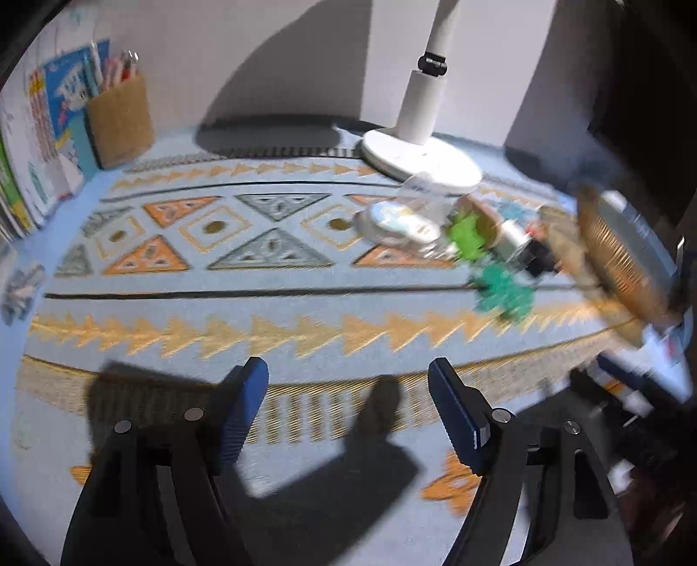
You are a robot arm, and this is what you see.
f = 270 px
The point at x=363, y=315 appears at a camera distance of 0.160 m.
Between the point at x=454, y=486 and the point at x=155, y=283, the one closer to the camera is the point at x=454, y=486.
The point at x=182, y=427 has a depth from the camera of 0.063 m.
